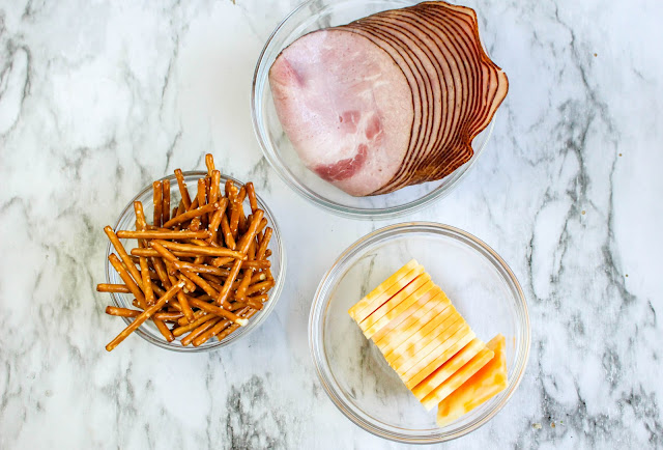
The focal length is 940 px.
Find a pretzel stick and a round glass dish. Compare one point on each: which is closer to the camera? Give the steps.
Pretzel stick: pixel (201, 250), depth ≈ 49.7 cm
Round glass dish: pixel (363, 357), depth ≈ 57.6 cm
Compare the depths: 49.7 < 57.6
Closer to the camera: pretzel stick
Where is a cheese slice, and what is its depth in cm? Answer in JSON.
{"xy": [477, 386], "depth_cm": 53.8}
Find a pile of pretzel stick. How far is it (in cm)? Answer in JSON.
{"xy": [194, 262], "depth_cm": 50.5}
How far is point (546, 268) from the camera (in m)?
0.58
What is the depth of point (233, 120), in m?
0.59
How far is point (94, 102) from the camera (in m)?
0.59
